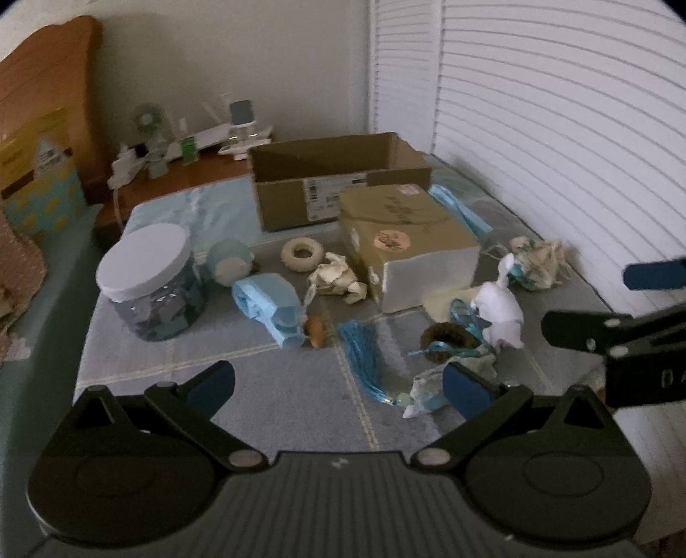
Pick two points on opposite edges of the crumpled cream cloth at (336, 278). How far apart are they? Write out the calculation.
Real span ≈ 5.3 cm
Edges: (318, 265), (364, 299)
Span in pixels = sqrt((364 - 318)^2 + (299 - 265)^2) = 57 px
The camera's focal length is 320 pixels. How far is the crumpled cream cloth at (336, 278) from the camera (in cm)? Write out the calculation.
Distance from the camera = focal length * real span / span in pixels = 320 * 5.3 / 57 = 29.8 cm
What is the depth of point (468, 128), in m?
0.486
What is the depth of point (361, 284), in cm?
28.6
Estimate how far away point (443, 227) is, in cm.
28.0
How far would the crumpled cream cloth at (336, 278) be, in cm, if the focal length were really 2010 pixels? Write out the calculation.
Distance from the camera = focal length * real span / span in pixels = 2010 * 5.3 / 57 = 186.9 cm
